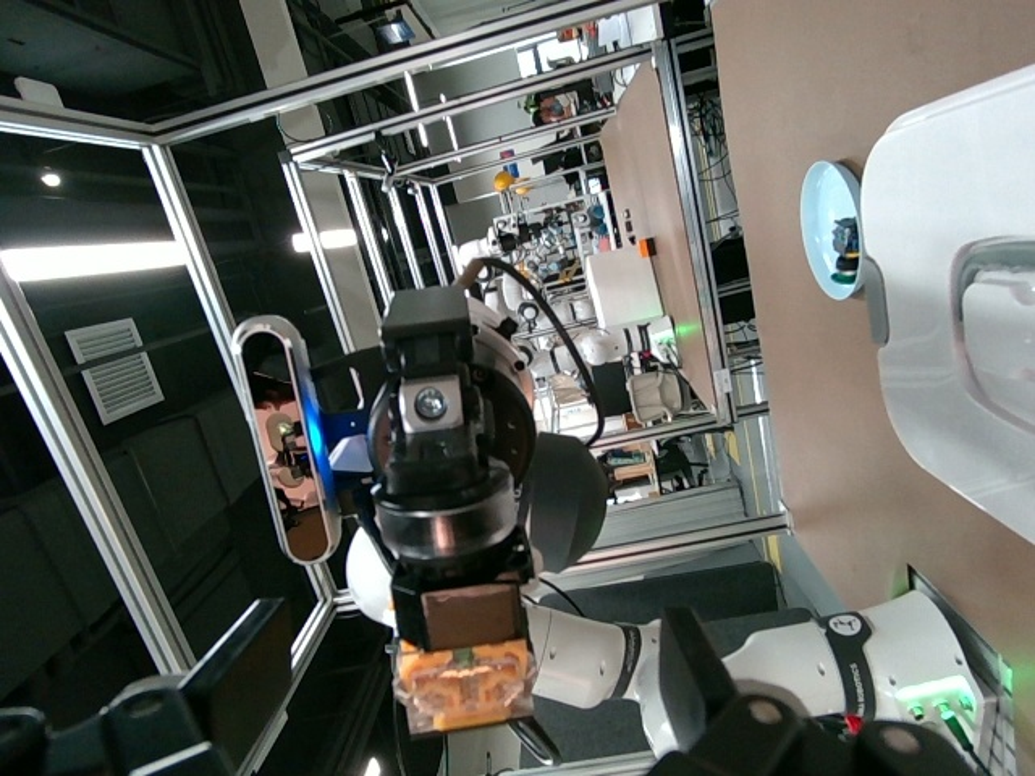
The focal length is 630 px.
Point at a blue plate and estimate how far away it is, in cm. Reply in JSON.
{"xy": [832, 186], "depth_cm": 79.0}
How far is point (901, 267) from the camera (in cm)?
39.3
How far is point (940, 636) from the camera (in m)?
0.735
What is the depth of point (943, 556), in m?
0.741
